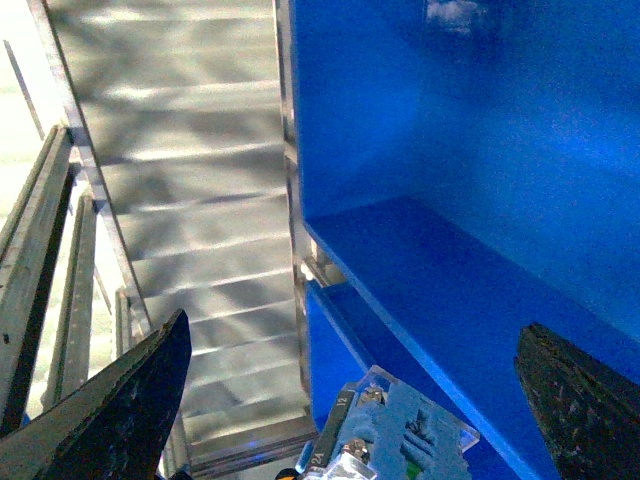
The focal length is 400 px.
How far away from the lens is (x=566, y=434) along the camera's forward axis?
3.23 inches

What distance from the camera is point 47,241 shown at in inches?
24.41

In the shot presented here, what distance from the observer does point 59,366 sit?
515 mm

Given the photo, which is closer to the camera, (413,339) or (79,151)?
(413,339)

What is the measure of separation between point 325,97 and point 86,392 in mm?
475

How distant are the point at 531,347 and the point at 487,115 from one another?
39.7 centimetres

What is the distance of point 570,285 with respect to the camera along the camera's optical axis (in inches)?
14.60

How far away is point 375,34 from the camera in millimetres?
474

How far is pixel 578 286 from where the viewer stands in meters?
0.363

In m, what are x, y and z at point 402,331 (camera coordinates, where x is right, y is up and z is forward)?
(0.074, -0.078, 0.360)

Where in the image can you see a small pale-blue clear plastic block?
[396, 435]

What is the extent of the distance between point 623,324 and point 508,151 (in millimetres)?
193

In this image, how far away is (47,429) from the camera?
64mm

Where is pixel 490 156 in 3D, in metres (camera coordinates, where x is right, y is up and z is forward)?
(0.187, 0.097, 0.437)

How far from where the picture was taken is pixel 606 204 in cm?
32.7

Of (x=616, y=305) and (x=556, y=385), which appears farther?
(x=616, y=305)

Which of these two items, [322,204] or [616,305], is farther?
[322,204]

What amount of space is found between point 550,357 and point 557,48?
36.0 centimetres
